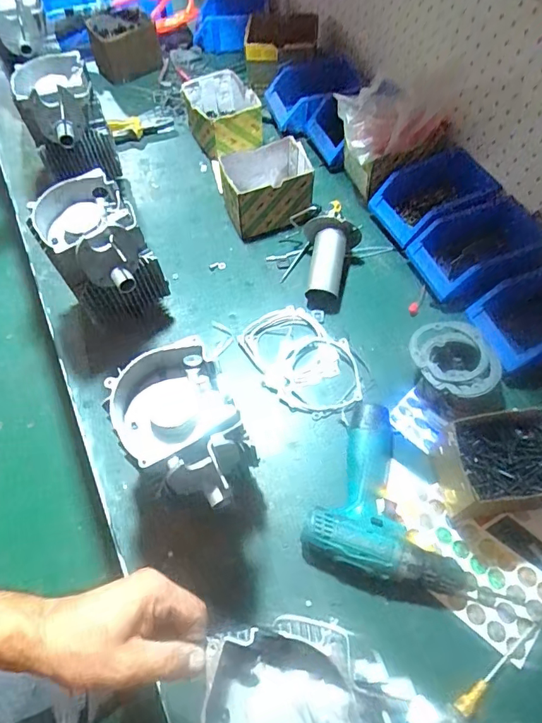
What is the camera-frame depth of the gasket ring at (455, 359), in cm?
63.2
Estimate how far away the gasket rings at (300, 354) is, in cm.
69.7
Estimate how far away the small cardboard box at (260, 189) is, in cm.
84.0
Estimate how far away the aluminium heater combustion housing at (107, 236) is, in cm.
66.4
